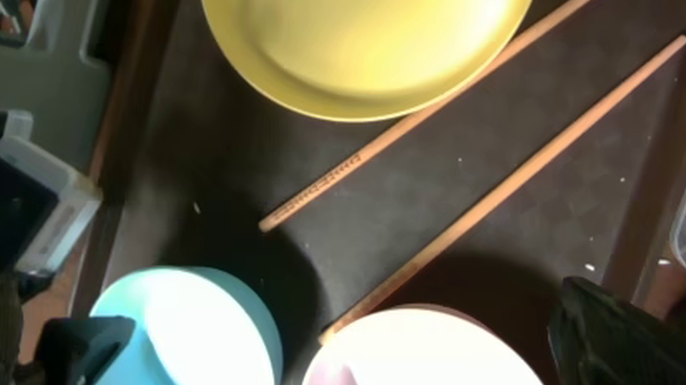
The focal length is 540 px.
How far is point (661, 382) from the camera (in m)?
0.068
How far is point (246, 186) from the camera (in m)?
0.325
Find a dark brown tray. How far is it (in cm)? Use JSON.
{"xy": [211, 155], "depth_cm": 33.3}
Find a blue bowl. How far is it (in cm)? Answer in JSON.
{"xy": [193, 375], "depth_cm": 33.4}
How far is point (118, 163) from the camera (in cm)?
35.6
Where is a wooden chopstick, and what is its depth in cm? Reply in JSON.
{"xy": [562, 141], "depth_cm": 26.7}
